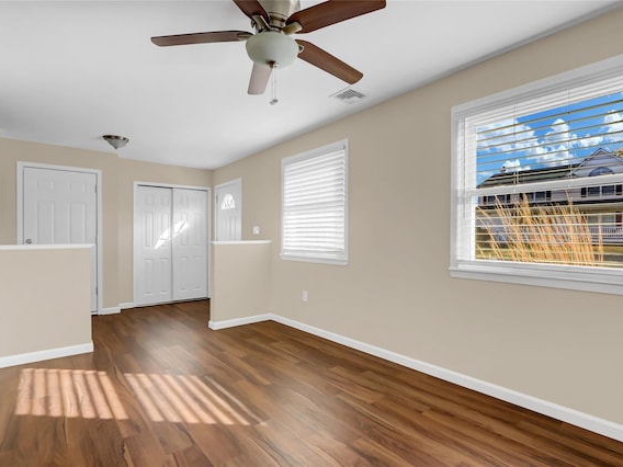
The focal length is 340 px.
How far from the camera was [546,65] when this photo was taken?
2.16 metres

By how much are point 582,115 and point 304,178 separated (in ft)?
9.55

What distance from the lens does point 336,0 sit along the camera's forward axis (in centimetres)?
153

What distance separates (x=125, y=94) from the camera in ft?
10.5

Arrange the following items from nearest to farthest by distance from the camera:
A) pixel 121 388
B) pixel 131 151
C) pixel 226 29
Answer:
pixel 226 29
pixel 121 388
pixel 131 151

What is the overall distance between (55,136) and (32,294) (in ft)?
7.47

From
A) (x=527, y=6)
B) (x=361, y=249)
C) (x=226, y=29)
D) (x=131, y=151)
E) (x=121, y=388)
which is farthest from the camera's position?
(x=131, y=151)

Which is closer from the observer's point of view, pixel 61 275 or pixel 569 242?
pixel 569 242

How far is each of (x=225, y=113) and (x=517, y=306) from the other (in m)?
3.24

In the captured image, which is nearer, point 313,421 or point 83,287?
point 313,421

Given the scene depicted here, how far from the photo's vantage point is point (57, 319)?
11.6 feet

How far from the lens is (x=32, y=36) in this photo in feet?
7.55

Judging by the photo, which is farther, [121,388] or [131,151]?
[131,151]

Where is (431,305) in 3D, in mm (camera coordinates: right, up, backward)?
(1024, -610, -2820)

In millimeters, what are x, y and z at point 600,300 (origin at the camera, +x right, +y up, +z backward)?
(1727, -403, -1936)

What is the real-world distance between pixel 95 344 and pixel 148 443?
2354 mm

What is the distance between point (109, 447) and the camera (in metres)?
1.96

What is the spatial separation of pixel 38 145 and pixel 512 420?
6299 millimetres

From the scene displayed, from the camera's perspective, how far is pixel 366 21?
2.04 meters

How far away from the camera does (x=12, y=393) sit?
270cm

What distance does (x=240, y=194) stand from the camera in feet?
19.0

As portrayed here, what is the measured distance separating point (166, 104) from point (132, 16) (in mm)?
1411

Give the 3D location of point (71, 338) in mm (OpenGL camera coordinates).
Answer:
(-2456, -1078, -3595)
